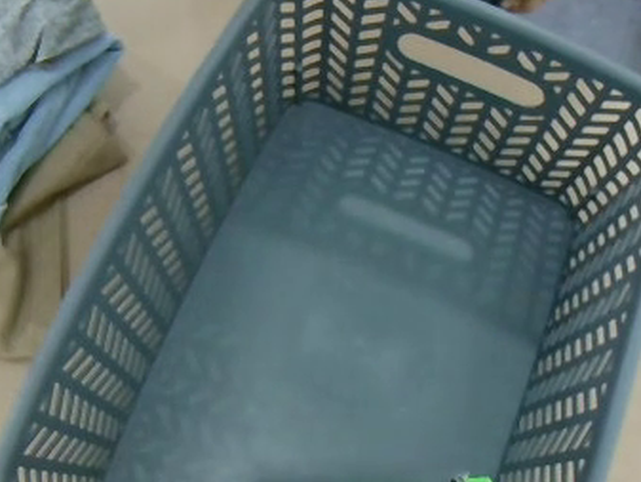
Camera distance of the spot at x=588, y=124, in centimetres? around 36.2cm
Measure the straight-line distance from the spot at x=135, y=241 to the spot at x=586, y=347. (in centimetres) around 22.2cm
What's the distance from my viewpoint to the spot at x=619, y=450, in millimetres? around 372mm
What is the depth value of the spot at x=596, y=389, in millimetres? around 288mm
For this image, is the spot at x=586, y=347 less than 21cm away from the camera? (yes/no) no
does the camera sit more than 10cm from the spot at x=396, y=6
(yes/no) yes
